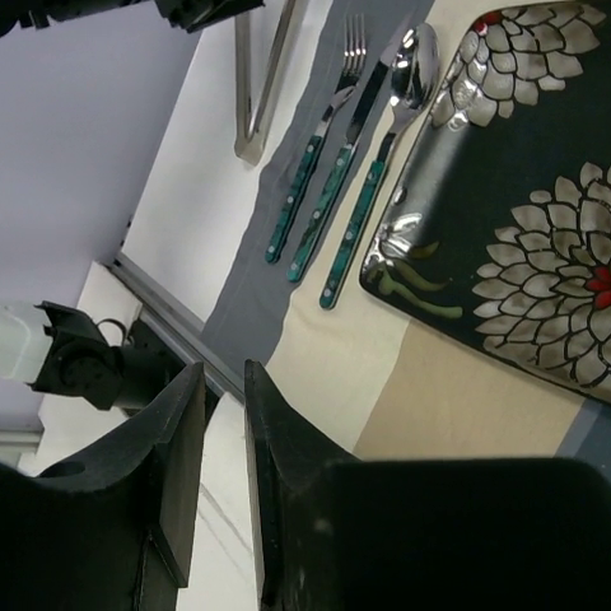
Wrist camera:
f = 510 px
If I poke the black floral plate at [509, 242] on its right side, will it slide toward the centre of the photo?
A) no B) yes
B

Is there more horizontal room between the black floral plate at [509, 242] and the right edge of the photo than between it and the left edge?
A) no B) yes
A

